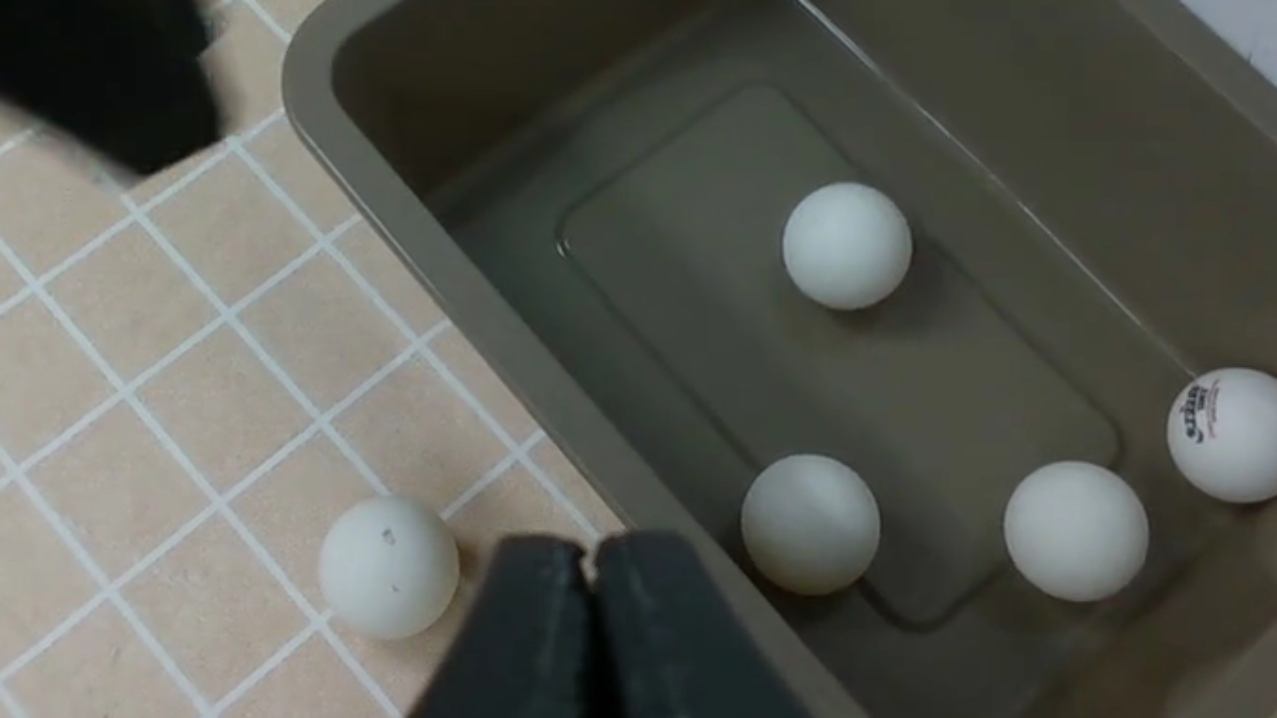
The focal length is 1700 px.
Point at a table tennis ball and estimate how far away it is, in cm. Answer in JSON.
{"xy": [844, 236], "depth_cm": 53.3}
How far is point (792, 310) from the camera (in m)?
0.553
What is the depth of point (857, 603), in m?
0.510
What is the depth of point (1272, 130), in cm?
48.7
